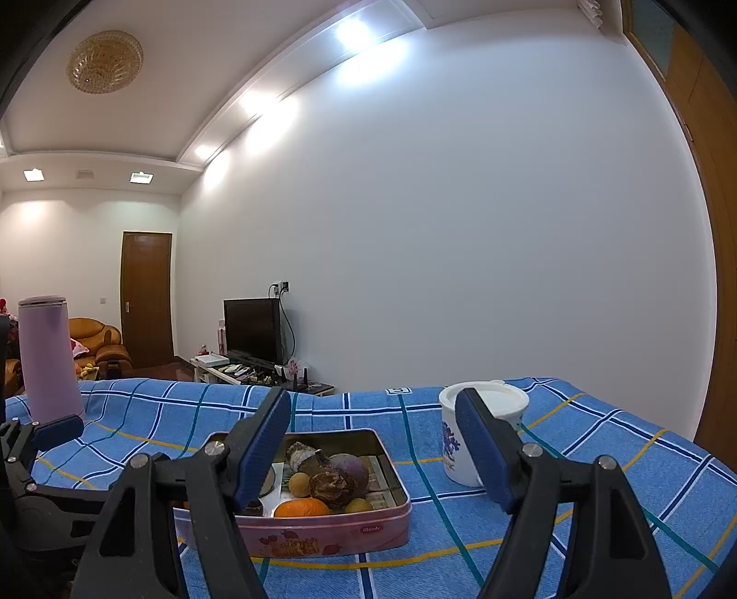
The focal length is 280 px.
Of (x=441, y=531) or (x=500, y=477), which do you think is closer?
(x=500, y=477)

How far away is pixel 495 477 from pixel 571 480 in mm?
27

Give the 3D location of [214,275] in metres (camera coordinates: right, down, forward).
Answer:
(-1.681, -0.454, 2.677)

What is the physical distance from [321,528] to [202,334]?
3.45 meters

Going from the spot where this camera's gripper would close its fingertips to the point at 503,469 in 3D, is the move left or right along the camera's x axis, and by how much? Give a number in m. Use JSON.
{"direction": "right", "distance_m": 0.039}

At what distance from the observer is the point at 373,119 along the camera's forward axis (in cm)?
141.6

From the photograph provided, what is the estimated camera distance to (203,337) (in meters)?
2.96

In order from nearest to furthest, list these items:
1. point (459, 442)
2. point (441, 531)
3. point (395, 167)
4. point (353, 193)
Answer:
1. point (441, 531)
2. point (459, 442)
3. point (395, 167)
4. point (353, 193)

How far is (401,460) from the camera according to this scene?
322 millimetres

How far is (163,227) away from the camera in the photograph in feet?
11.61

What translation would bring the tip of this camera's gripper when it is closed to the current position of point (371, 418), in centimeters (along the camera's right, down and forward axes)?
(-0.1, 10.0, 23.8)

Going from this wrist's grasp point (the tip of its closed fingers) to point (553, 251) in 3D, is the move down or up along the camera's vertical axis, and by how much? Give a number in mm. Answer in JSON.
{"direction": "up", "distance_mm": 304}

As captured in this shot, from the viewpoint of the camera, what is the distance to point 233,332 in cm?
214.4

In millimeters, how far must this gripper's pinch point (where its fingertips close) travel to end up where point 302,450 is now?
199

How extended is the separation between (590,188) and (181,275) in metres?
4.57

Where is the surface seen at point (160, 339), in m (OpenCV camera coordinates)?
(-3.362, 0.352, 3.576)

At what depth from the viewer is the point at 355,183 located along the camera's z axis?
59.85 inches

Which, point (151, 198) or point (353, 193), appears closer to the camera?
point (353, 193)

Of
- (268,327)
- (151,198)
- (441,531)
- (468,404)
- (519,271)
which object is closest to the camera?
(468,404)

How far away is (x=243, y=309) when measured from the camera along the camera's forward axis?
2020 mm

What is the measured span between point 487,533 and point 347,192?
66.39 inches

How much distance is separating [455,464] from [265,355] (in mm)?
1828

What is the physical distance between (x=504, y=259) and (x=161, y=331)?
4.67m

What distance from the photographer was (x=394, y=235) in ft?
4.57

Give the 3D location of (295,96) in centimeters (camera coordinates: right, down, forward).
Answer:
(-67.8, -194.9, 186.8)

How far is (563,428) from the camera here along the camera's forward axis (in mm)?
279

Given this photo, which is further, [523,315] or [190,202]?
[190,202]
